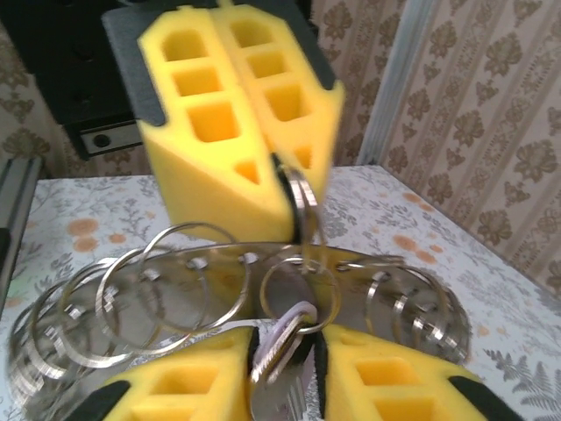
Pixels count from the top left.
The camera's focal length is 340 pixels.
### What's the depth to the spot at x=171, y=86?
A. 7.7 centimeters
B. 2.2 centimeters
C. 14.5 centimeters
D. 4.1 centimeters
A. 7.7 centimeters

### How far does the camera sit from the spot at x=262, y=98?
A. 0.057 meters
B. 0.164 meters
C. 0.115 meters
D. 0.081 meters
D. 0.081 meters

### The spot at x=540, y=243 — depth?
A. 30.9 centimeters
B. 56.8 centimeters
B. 56.8 centimeters

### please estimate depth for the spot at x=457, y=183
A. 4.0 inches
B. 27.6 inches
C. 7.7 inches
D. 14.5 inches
B. 27.6 inches

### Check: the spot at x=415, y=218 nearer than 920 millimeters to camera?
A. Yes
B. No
A. Yes

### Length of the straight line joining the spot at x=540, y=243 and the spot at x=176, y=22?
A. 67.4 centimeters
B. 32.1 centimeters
A. 67.4 centimeters

